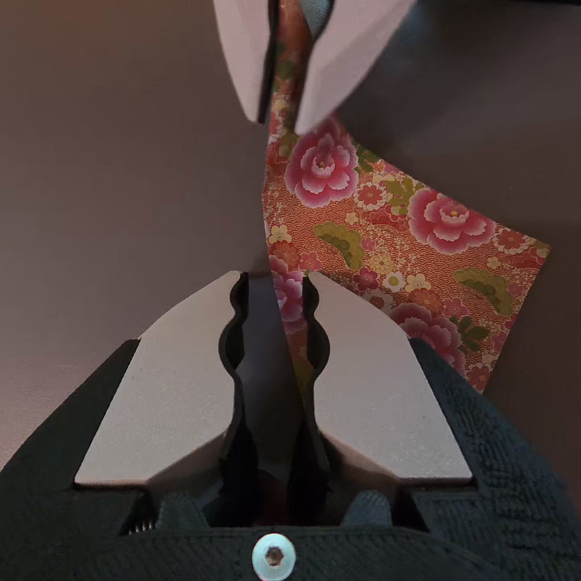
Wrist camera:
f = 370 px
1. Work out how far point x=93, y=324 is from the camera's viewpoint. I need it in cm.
14.5 cm
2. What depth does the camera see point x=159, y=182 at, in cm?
16.4 cm
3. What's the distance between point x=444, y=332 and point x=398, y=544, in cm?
10.3 cm
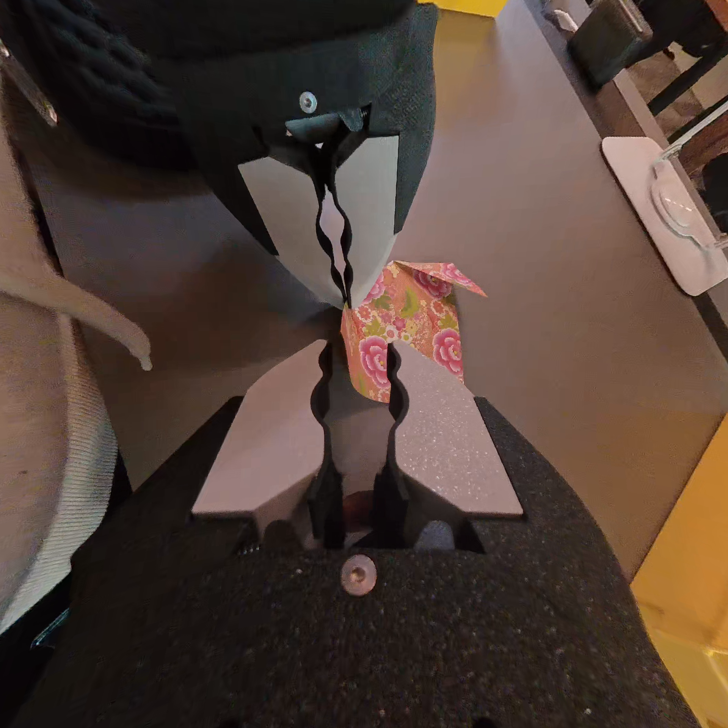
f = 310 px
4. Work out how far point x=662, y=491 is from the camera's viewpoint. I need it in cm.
26.1 cm
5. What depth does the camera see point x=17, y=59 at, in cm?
16.2 cm
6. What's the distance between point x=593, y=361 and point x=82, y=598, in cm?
33.8 cm
